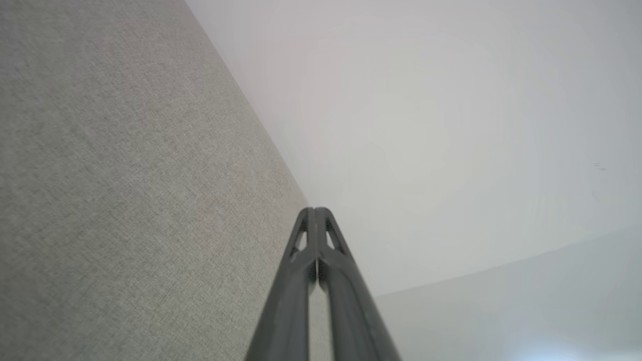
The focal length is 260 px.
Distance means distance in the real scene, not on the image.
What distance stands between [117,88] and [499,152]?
701 mm

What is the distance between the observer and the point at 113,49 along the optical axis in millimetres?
197

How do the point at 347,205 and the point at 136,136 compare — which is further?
the point at 347,205

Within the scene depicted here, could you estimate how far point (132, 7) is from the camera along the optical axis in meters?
0.237

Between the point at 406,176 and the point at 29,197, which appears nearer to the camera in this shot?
the point at 29,197

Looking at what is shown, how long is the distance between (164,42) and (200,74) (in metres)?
0.046

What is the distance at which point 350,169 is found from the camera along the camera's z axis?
25.63 inches

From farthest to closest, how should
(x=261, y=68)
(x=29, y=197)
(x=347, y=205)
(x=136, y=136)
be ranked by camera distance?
1. (x=347, y=205)
2. (x=261, y=68)
3. (x=136, y=136)
4. (x=29, y=197)

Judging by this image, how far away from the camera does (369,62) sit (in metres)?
0.522

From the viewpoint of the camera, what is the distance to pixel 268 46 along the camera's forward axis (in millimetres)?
521

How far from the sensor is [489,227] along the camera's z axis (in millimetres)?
720

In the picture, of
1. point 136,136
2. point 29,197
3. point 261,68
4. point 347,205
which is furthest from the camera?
point 347,205

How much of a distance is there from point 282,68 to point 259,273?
43.3cm

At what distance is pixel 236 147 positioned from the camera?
0.298 m

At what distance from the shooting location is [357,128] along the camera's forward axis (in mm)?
597

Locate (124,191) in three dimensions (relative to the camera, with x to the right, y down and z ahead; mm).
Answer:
(-128, 7, 166)

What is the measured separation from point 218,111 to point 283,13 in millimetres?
315

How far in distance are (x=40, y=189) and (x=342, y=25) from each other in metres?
0.510

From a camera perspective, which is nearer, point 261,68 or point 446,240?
point 261,68

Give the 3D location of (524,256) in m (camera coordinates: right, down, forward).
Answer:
(0.595, 0.222, 0.763)

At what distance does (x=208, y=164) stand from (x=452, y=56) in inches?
19.65

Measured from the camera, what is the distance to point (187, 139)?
0.232 metres

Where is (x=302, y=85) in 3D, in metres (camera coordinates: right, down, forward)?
(-0.040, -0.204, 0.555)
